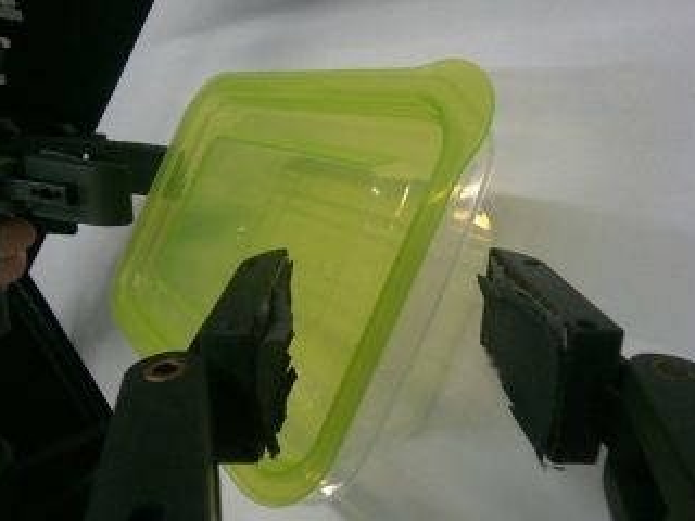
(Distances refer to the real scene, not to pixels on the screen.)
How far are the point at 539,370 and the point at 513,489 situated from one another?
58 mm

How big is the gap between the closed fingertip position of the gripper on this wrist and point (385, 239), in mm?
35

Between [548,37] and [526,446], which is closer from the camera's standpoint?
[526,446]

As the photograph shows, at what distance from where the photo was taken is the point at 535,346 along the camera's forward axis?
0.080 metres

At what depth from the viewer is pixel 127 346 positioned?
287 mm

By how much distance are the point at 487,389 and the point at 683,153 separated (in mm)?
79

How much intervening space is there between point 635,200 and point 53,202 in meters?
0.207

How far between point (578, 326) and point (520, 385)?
25mm

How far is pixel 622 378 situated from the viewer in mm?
69

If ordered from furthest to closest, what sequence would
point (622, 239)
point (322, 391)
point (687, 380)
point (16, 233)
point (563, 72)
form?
point (16, 233)
point (322, 391)
point (563, 72)
point (622, 239)
point (687, 380)

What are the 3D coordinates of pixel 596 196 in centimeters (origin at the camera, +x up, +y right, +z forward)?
(1.7, 6.7, 12.7)

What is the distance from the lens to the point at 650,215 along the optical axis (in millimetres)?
117

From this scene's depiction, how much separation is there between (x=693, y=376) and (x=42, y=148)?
0.832 ft

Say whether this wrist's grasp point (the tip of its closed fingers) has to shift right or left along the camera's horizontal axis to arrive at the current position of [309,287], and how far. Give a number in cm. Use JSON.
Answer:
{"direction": "left", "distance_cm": 2.3}

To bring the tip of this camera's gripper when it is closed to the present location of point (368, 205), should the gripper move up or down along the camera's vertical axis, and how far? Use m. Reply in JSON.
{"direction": "up", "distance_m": 0.025}

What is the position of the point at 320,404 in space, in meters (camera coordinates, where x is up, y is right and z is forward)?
(-0.050, -0.009, 0.164)

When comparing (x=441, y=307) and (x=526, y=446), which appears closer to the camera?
(x=526, y=446)

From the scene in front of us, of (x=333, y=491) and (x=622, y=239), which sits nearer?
(x=622, y=239)

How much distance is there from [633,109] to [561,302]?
8.2 cm

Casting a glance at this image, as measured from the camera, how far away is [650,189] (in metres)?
0.119

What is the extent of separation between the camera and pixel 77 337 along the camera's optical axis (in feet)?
1.121

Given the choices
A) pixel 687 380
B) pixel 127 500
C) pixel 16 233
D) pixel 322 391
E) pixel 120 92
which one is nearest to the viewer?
pixel 127 500

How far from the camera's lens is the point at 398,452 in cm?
14.5

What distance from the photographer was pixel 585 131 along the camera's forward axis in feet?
0.441

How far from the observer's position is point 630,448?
6.6cm

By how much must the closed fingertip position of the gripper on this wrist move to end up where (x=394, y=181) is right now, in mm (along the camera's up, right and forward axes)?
(31, 5, 33)

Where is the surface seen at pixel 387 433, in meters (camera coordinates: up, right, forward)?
(-0.055, 0.013, 0.150)
